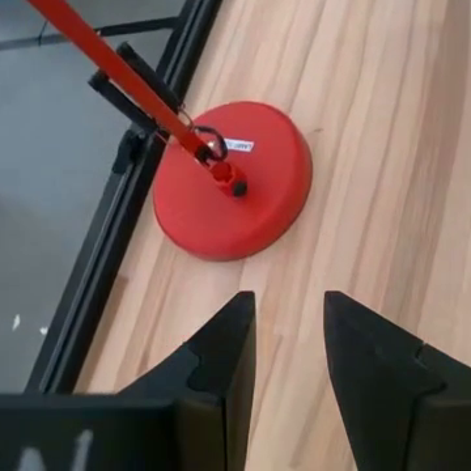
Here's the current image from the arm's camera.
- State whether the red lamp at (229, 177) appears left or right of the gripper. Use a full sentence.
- The red lamp at (229, 177) is positioned to the gripper's left.
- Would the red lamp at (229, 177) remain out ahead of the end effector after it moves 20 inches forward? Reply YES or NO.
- NO.
